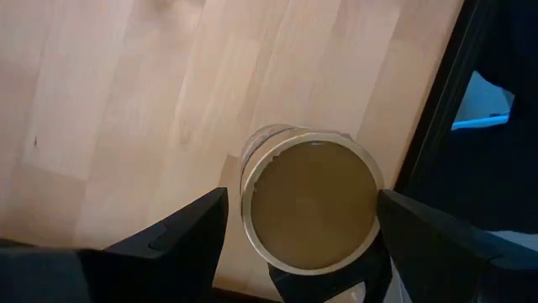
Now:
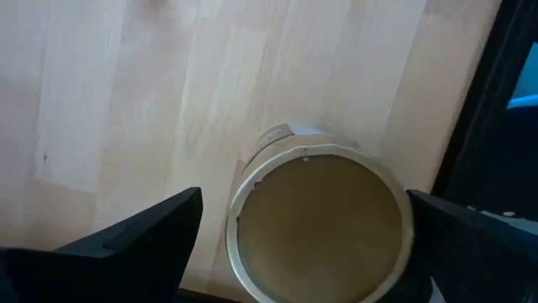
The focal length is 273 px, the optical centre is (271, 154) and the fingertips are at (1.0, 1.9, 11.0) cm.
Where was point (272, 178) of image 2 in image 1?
[286, 156]
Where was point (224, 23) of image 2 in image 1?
[224, 30]
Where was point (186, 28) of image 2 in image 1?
[187, 31]
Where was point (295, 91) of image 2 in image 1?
[283, 95]
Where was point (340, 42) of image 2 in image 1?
[324, 56]
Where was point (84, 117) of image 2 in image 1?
[81, 106]
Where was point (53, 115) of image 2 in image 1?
[48, 103]
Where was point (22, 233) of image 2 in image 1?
[2, 218]
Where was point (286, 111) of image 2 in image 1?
[275, 113]
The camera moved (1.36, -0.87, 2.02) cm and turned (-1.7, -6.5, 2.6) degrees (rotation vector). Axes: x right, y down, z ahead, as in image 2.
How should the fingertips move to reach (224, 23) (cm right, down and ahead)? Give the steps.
Match in image 1: (224, 30)
Lens distortion: small
With the camera's turn undone = (224, 30) rotated by (1.7, 6.5, -2.6) degrees = (249, 24)
Disparity in x = 249 − 224 = 25 px
Pixels from centre = 249 − 271 = -22 px
Depth = (focal length × move right − pixels from centre × move ahead) ÷ disparity = (273 × 1.36 − (-22) × 2.02) ÷ 25 = (371.28 − (-44.44)) ÷ 25 = 415.72 ÷ 25 = 16.6 cm
Right of the camera = (x − centre x) × depth ÷ focal length = (224 − 271) × 16.6 ÷ 273 = -2.9 cm
Down from the camera = (y − centre y) × depth ÷ focal length = (23 − 154) × 16.6 ÷ 273 = -8.0 cm
From the fingertips = (right, down, depth) − fingertips = (-2.9, -8.0, 16.6) − (1.0, 1.9, 11.0) = (-3.9, -9.9, 5.6) cm
Between the fingers? no
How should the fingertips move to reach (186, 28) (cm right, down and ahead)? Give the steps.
Match in image 1: (187, 31)
Lens distortion: small
With the camera's turn undone = (187, 31) rotated by (1.7, 6.5, -2.6) degrees = (213, 28)
Disparity in x = 213 − 186 = 27 px
Pixels from centre = 213 − 271 = -58 px
Depth = (focal length × move right − pixels from centre × move ahead) ÷ disparity = (273 × 1.36 − (-58) × 2.02) ÷ 27 = (371.28 − (-117.16)) ÷ 27 = 488.44 ÷ 27 = 18.1 cm
Right of the camera = (x − centre x) × depth ÷ focal length = (186 − 271) × 18.1 ÷ 273 = -5.6 cm
Down from the camera = (y − centre y) × depth ÷ focal length = (28 − 154) × 18.1 ÷ 273 = -8.4 cm
From the fingertips = (right, down, depth) − fingertips = (-5.6, -8.4, 18.1) − (1.0, 1.9, 11.0) = (-6.6, -10.3, 7.1) cm
Between the fingers? no
